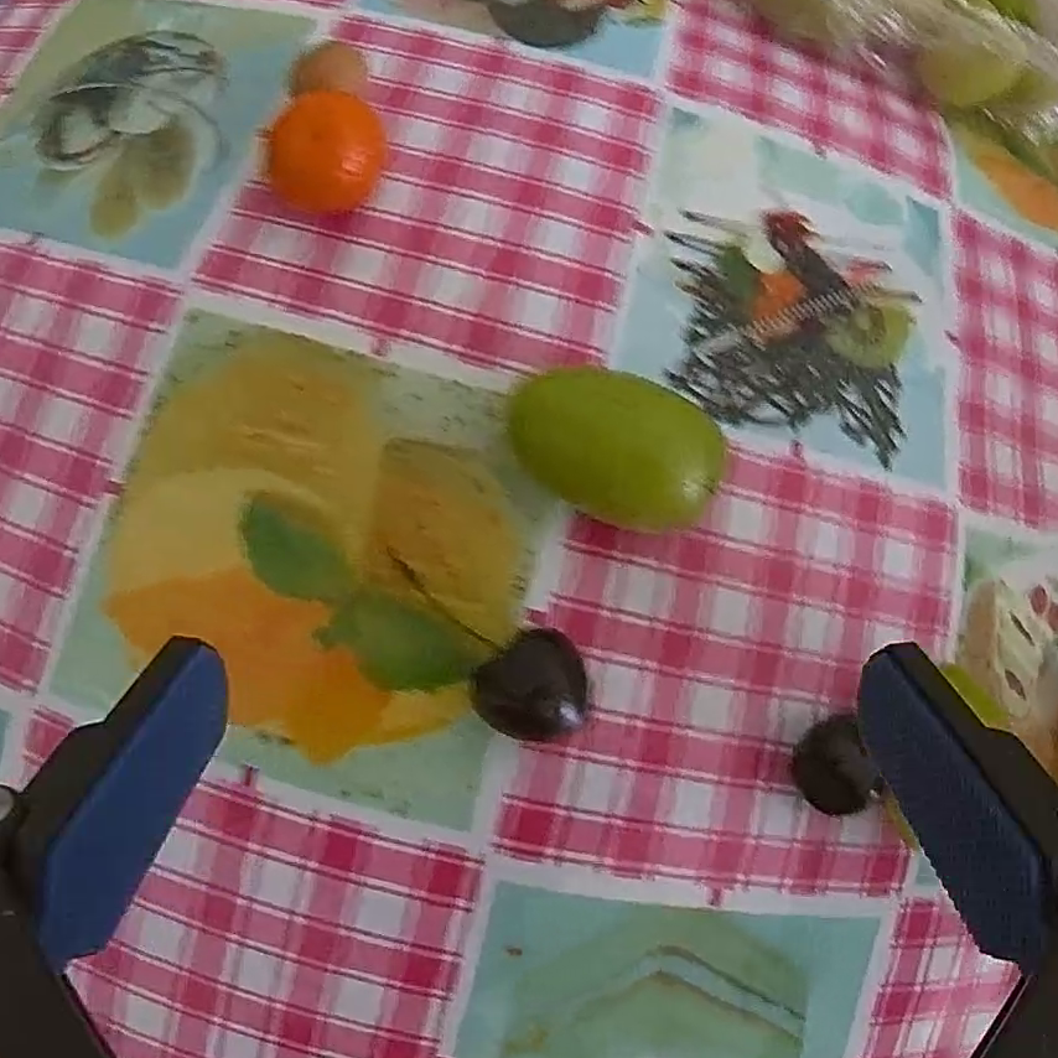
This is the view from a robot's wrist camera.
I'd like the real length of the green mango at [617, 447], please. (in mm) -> 54 mm
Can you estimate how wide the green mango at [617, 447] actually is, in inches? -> 1.4 in
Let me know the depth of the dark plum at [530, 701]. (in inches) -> 6.4 in
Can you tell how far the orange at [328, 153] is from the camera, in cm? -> 19.5 cm
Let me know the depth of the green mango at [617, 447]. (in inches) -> 6.9 in
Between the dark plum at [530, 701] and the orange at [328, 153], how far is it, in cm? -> 15.1 cm
